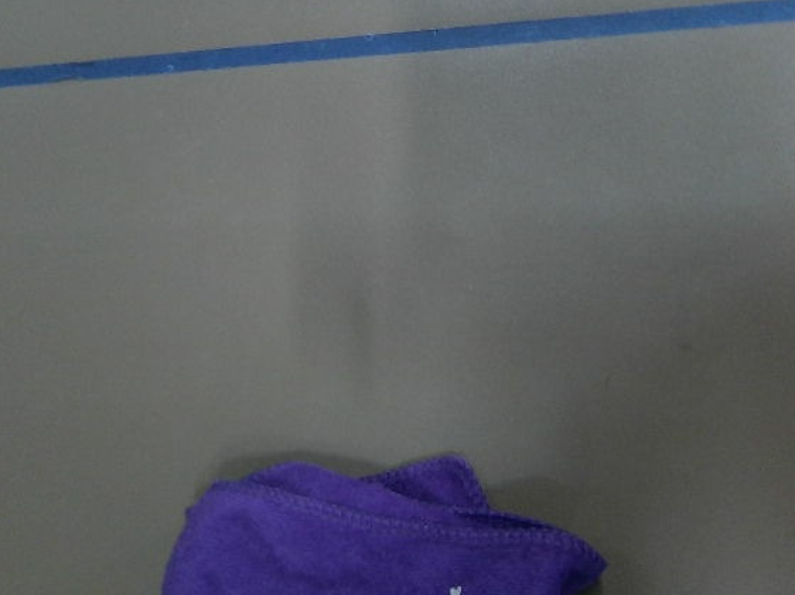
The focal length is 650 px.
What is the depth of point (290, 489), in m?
0.265
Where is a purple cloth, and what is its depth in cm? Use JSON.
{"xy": [299, 527], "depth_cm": 25.7}
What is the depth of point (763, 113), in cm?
26.5
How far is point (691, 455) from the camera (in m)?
0.255
